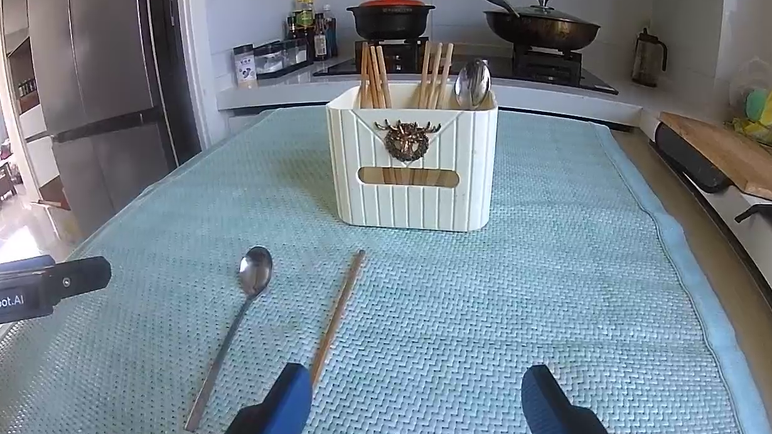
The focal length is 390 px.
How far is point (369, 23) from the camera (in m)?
0.90
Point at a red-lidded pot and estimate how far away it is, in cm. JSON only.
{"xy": [391, 16], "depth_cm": 86.8}
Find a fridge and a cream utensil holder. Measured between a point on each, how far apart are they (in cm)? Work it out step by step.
Fridge: pixel (115, 64), depth ≈ 75.1 cm
Cream utensil holder: pixel (437, 191), depth ≈ 35.9 cm
Offset in the image plane ≈ 102.7 cm
Depth offset = 75.1 - 35.9 = 39.2 cm
Distance = √(offset in the image plane² + depth offset²) = √(102.7² + 39.2²) = 109.9 cm
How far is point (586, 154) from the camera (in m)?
0.57
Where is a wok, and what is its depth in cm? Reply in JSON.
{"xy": [541, 27], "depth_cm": 76.6}
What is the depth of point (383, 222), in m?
0.39
